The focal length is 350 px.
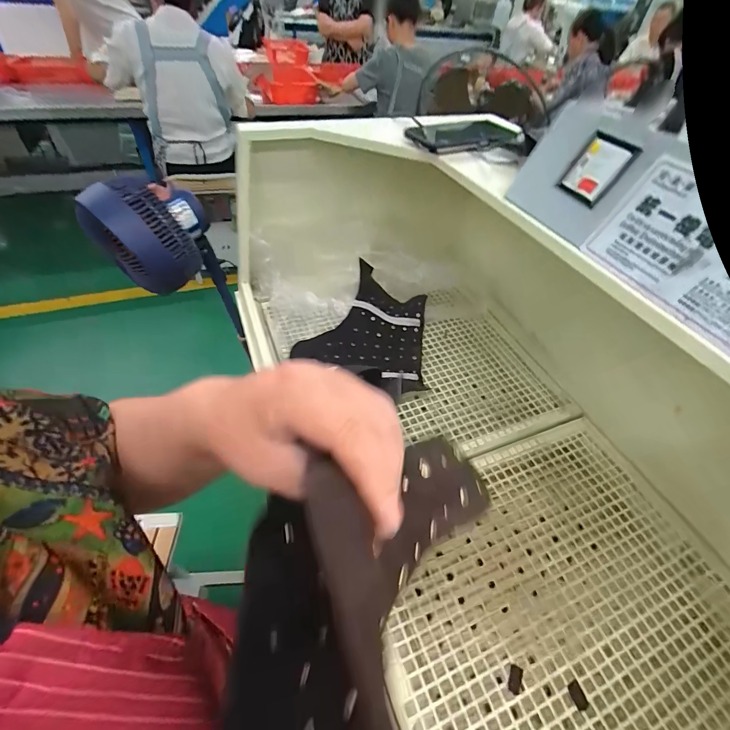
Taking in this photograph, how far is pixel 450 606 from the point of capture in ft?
1.279

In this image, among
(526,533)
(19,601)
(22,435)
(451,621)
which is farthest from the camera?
(526,533)

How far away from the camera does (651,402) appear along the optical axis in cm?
66.0

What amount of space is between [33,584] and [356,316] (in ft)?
1.927

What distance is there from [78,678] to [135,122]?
193.4 centimetres

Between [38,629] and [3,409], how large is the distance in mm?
114

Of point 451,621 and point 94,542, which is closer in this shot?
point 94,542

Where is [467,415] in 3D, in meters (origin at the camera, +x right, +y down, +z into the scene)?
(0.164, 0.081, 0.568)

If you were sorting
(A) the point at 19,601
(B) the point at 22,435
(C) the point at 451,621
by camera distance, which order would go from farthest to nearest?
(C) the point at 451,621 → (B) the point at 22,435 → (A) the point at 19,601

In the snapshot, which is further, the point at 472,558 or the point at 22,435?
the point at 472,558

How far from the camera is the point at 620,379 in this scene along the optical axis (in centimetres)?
68.4

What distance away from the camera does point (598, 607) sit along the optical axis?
403 mm

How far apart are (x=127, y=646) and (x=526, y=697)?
1.239ft

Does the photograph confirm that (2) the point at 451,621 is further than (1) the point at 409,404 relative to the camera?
No

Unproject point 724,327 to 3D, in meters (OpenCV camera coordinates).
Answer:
(0.262, -0.027, 0.258)

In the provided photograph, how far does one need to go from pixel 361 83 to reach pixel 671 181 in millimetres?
1918

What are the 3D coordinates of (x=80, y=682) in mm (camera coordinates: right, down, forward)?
(-121, 135, 150)

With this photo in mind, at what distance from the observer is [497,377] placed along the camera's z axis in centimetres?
62.5

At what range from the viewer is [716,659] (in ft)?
1.241

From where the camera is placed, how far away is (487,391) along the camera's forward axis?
603 mm

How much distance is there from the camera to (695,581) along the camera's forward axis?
42.6 centimetres

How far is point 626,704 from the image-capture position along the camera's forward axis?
13.63 inches

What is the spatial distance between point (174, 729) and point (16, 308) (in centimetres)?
214.5
